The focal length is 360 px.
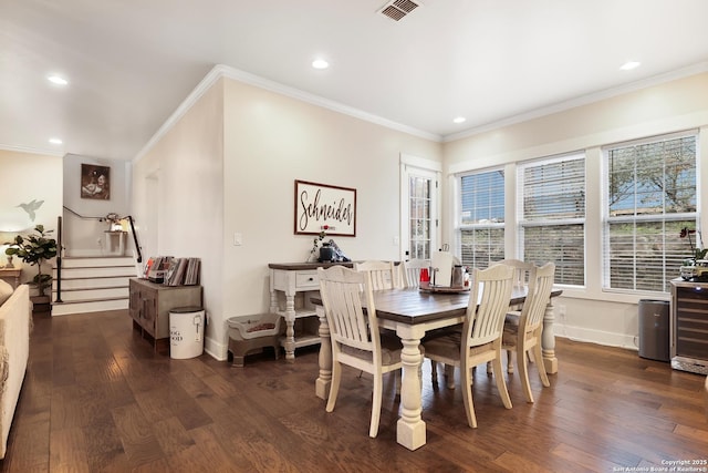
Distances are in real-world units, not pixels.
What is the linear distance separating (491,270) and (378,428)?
117 centimetres

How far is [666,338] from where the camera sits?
11.2ft

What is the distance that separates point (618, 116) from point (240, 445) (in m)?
4.73

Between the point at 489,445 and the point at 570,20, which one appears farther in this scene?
the point at 570,20

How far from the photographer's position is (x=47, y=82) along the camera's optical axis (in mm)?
3805

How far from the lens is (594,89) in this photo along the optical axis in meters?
4.00

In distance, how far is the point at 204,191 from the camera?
3941mm

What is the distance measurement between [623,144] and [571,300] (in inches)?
72.5

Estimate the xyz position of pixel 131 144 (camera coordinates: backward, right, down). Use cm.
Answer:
(-634, -388, -160)

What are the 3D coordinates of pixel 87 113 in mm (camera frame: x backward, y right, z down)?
(-4742, -3462, -1598)

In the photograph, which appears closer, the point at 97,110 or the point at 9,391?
the point at 9,391

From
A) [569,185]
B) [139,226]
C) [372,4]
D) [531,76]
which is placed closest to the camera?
[372,4]

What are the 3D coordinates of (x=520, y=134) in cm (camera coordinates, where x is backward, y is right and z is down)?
(-482, 220, -135)

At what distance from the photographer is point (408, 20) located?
2.78 m

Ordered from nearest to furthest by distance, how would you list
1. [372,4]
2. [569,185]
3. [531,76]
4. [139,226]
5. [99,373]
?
[372,4] → [99,373] → [531,76] → [569,185] → [139,226]

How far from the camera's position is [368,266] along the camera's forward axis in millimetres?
3186

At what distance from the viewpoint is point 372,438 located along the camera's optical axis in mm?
2076

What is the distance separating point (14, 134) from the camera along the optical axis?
18.2 feet

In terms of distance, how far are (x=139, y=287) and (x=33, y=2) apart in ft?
9.31

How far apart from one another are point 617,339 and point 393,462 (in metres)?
3.39

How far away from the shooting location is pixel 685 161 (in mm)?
3672

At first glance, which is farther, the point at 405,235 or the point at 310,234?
the point at 405,235

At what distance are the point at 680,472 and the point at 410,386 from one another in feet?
4.41
